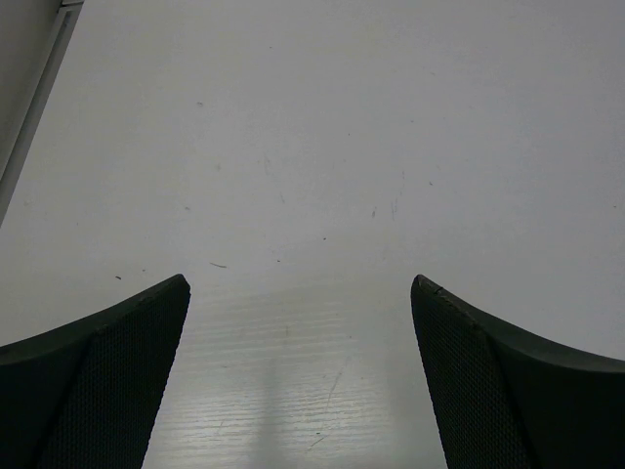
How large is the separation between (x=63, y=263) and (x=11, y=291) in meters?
0.038

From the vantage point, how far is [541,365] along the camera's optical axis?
6.4cm

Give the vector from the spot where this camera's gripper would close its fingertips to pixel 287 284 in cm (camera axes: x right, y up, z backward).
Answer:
(-1.0, -1.3, -9.9)

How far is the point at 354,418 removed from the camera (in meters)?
0.207

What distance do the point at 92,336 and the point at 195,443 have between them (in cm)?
15.1

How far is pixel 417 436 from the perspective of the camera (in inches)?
7.88

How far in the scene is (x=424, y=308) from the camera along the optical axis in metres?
0.128

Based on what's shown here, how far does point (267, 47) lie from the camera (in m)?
0.375

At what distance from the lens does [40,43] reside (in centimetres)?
43.5

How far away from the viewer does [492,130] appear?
11.82 inches

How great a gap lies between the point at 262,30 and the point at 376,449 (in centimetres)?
38.4

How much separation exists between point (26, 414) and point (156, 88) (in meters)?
0.351

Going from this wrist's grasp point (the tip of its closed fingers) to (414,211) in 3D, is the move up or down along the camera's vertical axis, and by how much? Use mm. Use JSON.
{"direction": "up", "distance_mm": 35}

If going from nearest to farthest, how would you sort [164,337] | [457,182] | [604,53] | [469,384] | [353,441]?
[469,384], [164,337], [353,441], [457,182], [604,53]

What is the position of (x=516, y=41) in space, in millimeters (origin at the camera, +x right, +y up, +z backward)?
(189, 182, -352)

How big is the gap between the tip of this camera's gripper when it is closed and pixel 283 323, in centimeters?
9.5

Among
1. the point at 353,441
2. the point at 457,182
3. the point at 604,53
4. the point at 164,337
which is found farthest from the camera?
the point at 604,53

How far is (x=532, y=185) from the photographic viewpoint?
272 millimetres

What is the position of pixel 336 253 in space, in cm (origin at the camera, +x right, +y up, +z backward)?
(1.6, -1.0, -25.7)

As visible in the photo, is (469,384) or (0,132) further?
(0,132)

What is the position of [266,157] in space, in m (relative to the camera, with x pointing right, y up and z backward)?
(-0.037, 0.064, -0.304)

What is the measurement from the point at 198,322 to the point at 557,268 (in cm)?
22.8

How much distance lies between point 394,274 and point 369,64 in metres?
0.209

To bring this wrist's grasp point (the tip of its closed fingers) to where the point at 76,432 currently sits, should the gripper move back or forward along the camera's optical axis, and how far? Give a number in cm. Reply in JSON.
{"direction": "back", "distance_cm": 7.0}

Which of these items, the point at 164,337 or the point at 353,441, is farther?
the point at 353,441

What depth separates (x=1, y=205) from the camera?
30.2cm
